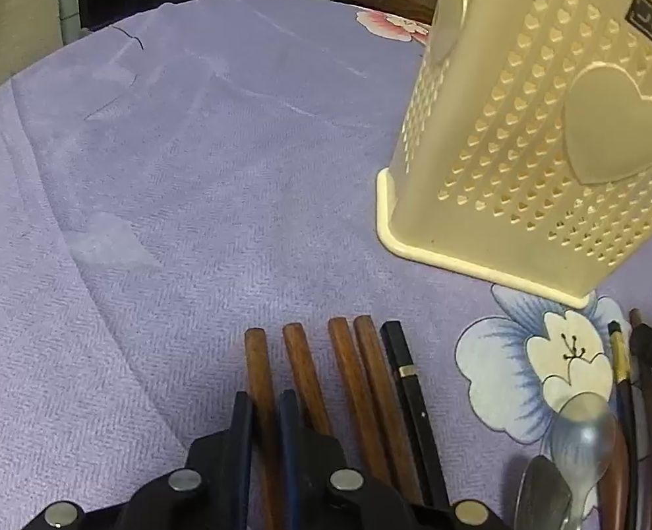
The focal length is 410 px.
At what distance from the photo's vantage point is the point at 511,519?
119 mm

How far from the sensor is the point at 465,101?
0.125 meters

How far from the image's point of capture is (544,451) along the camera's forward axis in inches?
5.50

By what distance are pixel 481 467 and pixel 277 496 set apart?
3.08 inches

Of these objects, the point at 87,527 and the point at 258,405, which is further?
the point at 258,405

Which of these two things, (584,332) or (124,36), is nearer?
(584,332)

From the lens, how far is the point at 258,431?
0.112 metres

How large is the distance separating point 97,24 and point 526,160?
0.947 meters

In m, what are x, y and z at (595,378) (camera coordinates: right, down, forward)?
(0.142, 0.053, 0.169)

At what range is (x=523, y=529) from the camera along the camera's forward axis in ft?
0.353

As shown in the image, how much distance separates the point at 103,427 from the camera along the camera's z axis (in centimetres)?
10.8

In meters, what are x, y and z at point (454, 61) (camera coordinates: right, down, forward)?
(0.046, -0.069, 0.121)

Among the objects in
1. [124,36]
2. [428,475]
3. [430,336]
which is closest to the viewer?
[428,475]

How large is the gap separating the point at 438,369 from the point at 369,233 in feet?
0.232

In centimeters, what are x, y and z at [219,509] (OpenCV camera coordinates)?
(-1.9, 4.7, 6.5)

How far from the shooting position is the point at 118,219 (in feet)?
0.529

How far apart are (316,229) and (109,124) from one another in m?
0.140

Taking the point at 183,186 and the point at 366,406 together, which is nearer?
the point at 366,406

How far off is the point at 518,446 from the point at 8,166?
11.24 inches

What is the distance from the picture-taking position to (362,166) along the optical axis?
22.1 cm

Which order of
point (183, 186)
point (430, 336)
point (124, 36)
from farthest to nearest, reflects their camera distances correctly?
1. point (124, 36)
2. point (183, 186)
3. point (430, 336)

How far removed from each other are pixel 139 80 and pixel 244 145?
0.354 feet

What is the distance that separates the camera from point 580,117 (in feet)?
0.382
